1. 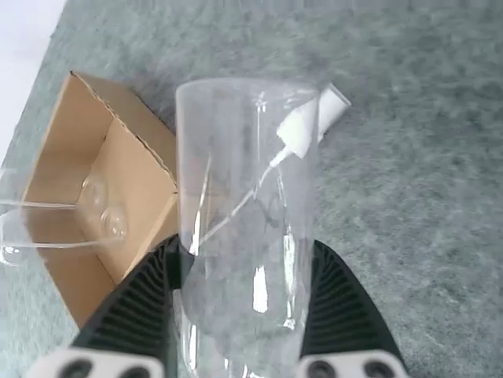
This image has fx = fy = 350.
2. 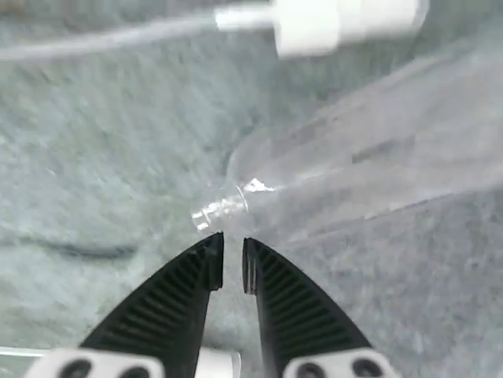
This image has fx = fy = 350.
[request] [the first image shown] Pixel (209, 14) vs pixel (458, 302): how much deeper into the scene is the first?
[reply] About 9.1 cm.
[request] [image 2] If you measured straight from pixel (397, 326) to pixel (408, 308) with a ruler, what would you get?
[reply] It comes to 1.1 cm.
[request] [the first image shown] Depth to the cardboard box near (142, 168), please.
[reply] Approximately 31.8 cm.
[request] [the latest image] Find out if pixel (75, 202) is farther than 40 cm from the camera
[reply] no
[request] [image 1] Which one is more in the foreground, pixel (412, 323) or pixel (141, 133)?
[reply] The closer one is pixel (412, 323).
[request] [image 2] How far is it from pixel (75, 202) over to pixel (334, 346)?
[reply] Close to 12.1 cm.
